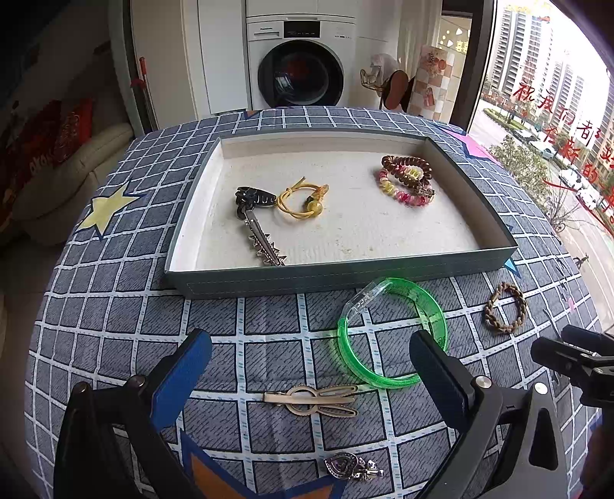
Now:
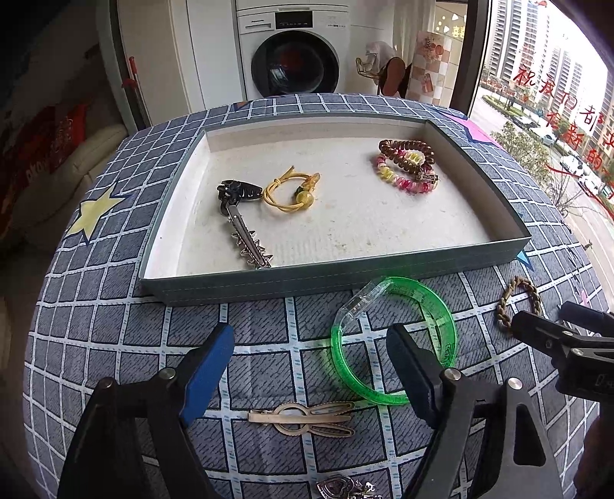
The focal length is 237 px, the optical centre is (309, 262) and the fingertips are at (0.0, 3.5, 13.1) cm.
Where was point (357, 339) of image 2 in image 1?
[360, 331]
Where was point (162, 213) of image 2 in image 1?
[183, 214]
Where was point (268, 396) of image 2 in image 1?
[281, 380]
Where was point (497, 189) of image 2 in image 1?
[487, 203]
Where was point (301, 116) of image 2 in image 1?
[310, 129]
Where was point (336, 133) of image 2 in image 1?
[342, 147]
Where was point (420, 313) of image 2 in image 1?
[415, 310]
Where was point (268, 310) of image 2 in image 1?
[282, 304]
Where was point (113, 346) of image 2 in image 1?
[130, 335]
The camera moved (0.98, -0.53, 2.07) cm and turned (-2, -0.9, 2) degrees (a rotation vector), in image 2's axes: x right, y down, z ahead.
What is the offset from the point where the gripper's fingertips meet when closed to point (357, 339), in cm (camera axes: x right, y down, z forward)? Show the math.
Match in image 1: (360, 331)
Lens distortion: small
Without the rotation = (360, 331) rotated by (2, 0.9, -2) degrees = (366, 320)
Parallax in y = 320 − 339 = -19 px
Pixels from centre = 320 − 262 = 58 px
Depth = (focal length × move down − pixels from centre × move ahead) ÷ parallax = (237 × (-0.53) − 58 × 2.07) ÷ (-19) = (-125.61 − 120.06) ÷ (-19) = -245.67 ÷ (-19) = 12.9 cm
Right of the camera ≈ 2.8 cm
Down from the camera ≈ 4.4 cm
Offset = (right, down, depth) − fingertips = (2.8, 4.4, 12.9) − (0.0, 3.5, 13.1) = (2.8, 0.9, -0.2) cm
Is that point where the fingertips would close? maybe
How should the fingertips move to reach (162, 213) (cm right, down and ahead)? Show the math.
Match in image 1: (183, 214)
Lens distortion: too large to triangulate
Depth ≈ 14.9 cm
Right of the camera ≈ -10.9 cm
Down from the camera ≈ -3.6 cm
Offset = (right, down, depth) − fingertips = (-10.9, -3.6, 14.9) − (0.0, 3.5, 13.1) = (-10.9, -7.1, 1.8) cm
Is that point where the fingertips would close? no
